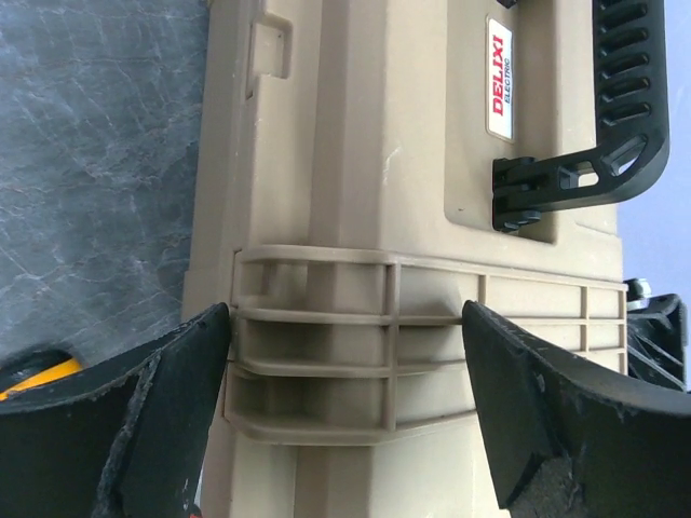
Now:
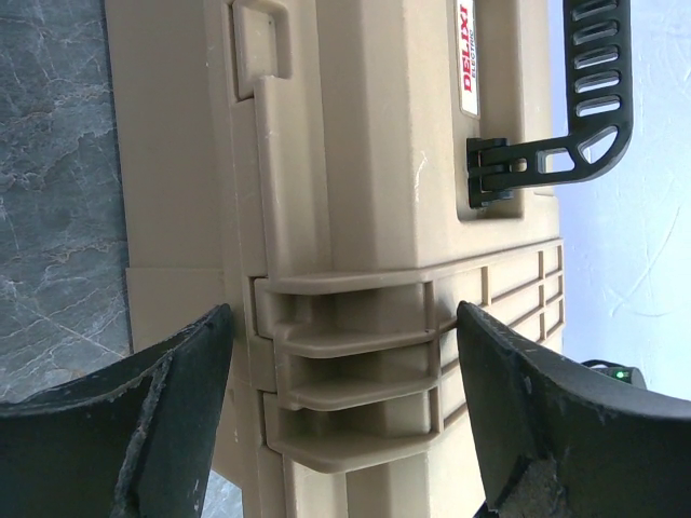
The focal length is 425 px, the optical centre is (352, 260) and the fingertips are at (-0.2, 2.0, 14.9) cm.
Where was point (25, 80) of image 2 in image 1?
[148, 104]
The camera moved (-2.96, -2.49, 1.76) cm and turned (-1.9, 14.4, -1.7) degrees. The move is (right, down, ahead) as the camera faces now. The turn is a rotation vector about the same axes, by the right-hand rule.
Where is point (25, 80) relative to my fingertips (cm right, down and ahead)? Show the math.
In image 1: (148, 104)
Lens distortion: small
Without the rotation = (148, 104) rotated by (1.9, -14.4, 1.7) degrees = (-3, 49)
Disparity in y = 49 - 80 = -31 px
Pixels from centre = 49 - 260 = -211 px
Depth = (focal length × move down - pixels from centre × move ahead) / disparity = (425 × (-2.49) - (-211) × 1.76) / (-31) = (-1058.25 - (-371.36)) / (-31) = -686.89 / (-31) = 22.2 cm
Right of the camera ≈ -17.3 cm
Down from the camera ≈ -9.5 cm
Offset = (right, down, depth) - fingertips = (-17.3, -9.5, 22.2) - (-0.2, 2.0, 14.9) = (-17.1, -11.5, 7.3) cm
Would the fingertips close on that exact spot? no
